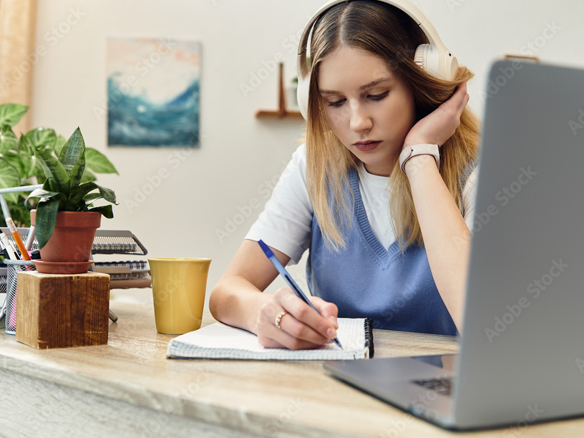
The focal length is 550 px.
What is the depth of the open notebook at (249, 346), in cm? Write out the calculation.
Opposite edges: (168, 344), (372, 338)
Actual size across the line of sight ≈ 24.5 cm
Size in pixels = √((372 − 168)² + (344 − 338)²) = 204 px
Distance from the camera = focal length × actual size / size in pixels = 550 × 24.5 / 204 = 66.1 cm
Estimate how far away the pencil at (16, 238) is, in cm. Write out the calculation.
Opposite edges: (7, 217), (27, 260)
Actual size across the line of sight ≈ 6.8 cm
Size in pixels = √((27 − 7)² + (260 − 217)²) = 47 px
Distance from the camera = focal length × actual size / size in pixels = 550 × 6.8 / 47 = 79.6 cm
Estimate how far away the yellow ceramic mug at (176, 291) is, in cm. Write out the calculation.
Opposite edges: (179, 258), (179, 334)
Actual size across the line of sight ≈ 11.6 cm
Size in pixels = 334 − 258 = 76 px
Distance from the camera = focal length × actual size / size in pixels = 550 × 11.6 / 76 = 83.9 cm
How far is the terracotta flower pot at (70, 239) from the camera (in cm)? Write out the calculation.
Opposite edges: (30, 218), (101, 218)
Actual size across the line of sight ≈ 9.2 cm
Size in pixels = 101 − 30 = 71 px
Distance from the camera = focal length × actual size / size in pixels = 550 × 9.2 / 71 = 71.3 cm
